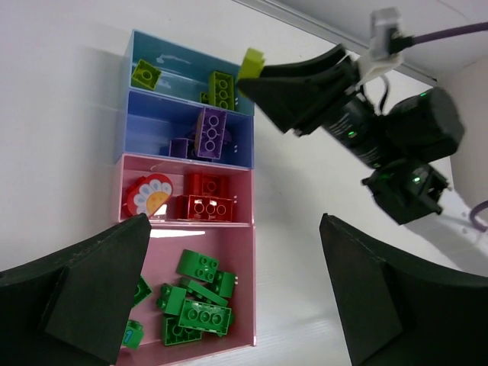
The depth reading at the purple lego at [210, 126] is 384 millimeters.
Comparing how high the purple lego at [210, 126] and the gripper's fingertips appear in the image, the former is higher.
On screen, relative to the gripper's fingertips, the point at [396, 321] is lower.
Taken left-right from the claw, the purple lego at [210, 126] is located 38 millimeters left.
